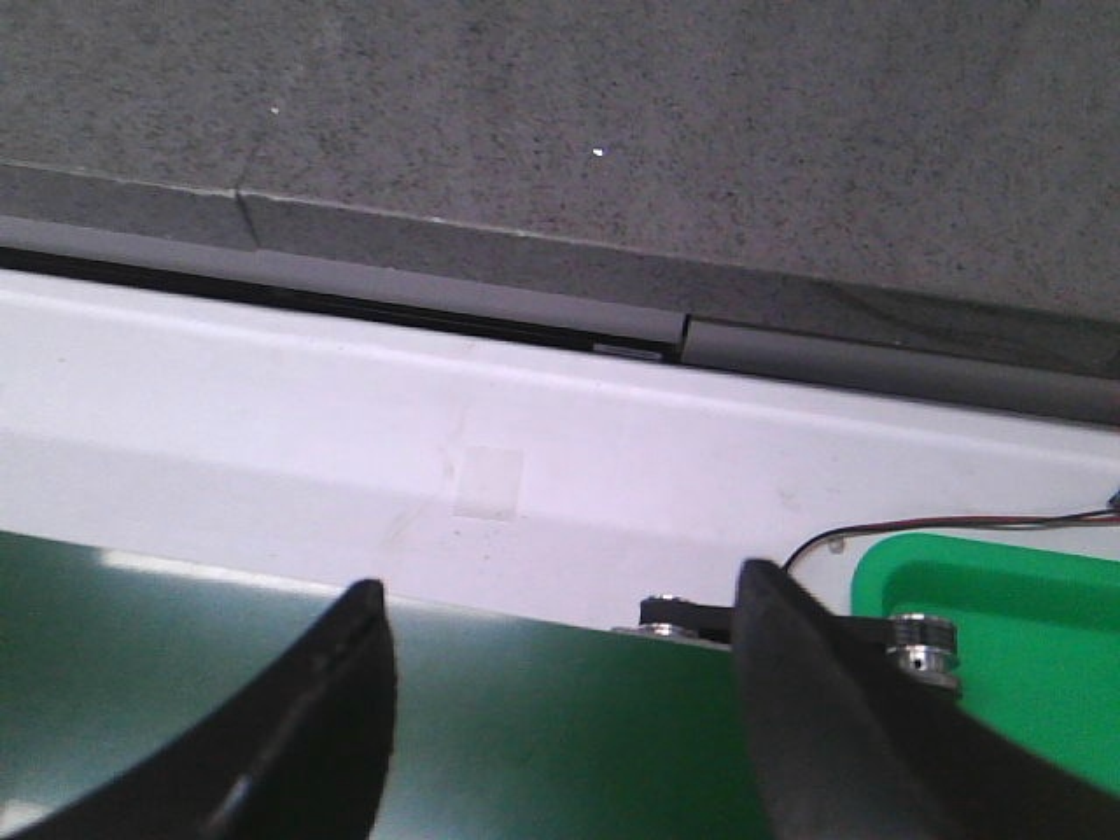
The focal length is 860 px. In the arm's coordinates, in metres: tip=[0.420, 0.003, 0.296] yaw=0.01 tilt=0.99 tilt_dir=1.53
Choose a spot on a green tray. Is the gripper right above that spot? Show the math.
Green tray: at (1036, 613)
Where the gripper would land: below the picture
Gap right in the picture: about 0.229 m
Gap up in the picture: about 0.107 m
Picture right, in the arm's axes = (cos(yaw), sin(yaw)) = (cos(0.01), sin(0.01)) = (1.000, 0.010)
Picture up, in the arm's axes = (-sin(yaw), cos(yaw)) = (-0.010, 1.000)
Move = gap right * picture right + gap up * picture up = 0.229 * (1.000, 0.010) + 0.107 * (-0.010, 1.000) = (0.228, 0.109) m
Goal = tip + move = (0.420, 0.003) + (0.228, 0.109) = (0.648, 0.112) m
Length of the move = sqrt(0.228^2 + 0.109^2) = 0.253 m
Lined up (within 0.02 m)? 0.253 >= 0.02, so no
